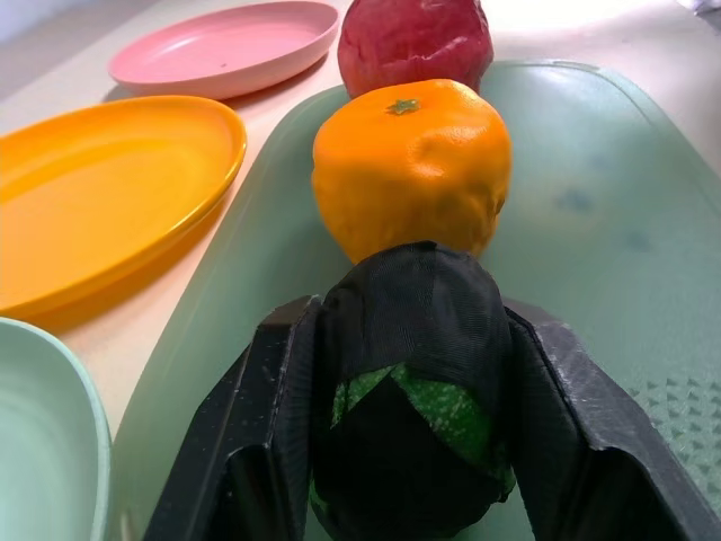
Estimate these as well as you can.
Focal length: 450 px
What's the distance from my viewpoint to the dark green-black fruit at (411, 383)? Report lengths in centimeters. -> The dark green-black fruit at (411, 383) sits about 7 centimeters away.
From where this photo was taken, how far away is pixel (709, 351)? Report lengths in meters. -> Estimated at 0.12 meters.
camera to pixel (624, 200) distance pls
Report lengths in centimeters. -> Roughly 18 centimeters.
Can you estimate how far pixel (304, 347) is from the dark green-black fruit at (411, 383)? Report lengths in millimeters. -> It's about 23 millimeters.
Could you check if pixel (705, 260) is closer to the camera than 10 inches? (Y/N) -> Y
